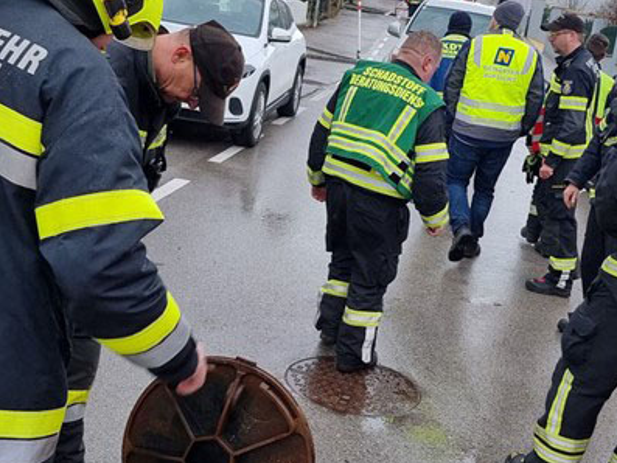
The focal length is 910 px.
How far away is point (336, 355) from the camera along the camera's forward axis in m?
5.04

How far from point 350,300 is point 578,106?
319 centimetres

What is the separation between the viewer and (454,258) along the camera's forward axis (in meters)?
7.27

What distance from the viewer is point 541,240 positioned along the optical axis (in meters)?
7.34

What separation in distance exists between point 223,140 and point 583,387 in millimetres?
8083

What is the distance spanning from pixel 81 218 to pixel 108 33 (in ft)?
1.75

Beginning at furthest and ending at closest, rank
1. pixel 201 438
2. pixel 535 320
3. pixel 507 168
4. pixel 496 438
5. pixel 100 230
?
pixel 507 168, pixel 535 320, pixel 496 438, pixel 201 438, pixel 100 230

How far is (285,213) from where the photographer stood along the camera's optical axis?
8243 mm

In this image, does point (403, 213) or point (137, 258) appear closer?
point (137, 258)

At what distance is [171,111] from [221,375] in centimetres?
101

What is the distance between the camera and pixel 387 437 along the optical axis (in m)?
4.27

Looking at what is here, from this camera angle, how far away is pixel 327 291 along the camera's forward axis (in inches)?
205

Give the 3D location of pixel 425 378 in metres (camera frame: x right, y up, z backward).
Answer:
(0.66, -0.83, -5.05)

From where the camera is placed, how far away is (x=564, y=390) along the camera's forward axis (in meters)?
3.68

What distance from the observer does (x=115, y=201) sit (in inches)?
70.3

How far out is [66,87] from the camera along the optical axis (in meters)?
1.81

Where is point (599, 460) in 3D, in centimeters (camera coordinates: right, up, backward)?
(142, -112, -431)

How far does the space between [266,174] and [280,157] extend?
1.08 m

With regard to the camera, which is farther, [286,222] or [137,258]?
[286,222]

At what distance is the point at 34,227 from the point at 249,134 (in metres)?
9.21

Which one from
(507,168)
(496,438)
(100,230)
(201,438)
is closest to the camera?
(100,230)

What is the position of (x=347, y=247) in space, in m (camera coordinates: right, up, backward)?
(0.22, -0.09, -5.09)

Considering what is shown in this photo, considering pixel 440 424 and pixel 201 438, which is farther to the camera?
pixel 440 424
